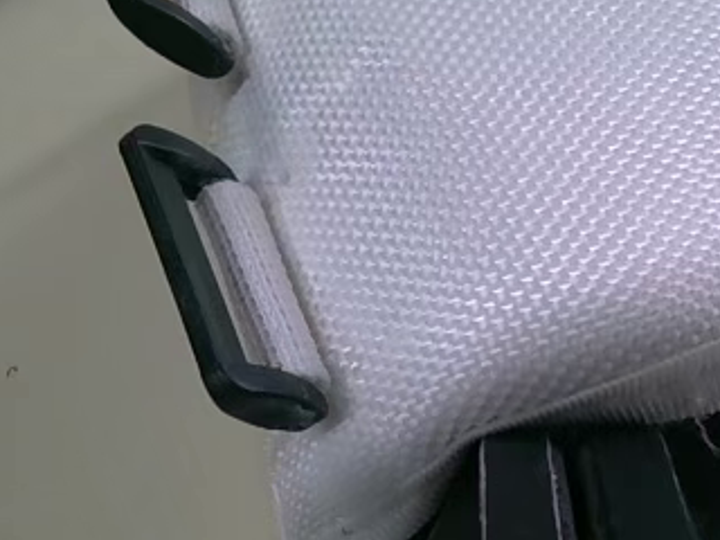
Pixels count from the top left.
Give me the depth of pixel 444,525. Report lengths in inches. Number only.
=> 3
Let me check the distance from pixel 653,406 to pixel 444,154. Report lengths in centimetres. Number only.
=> 3
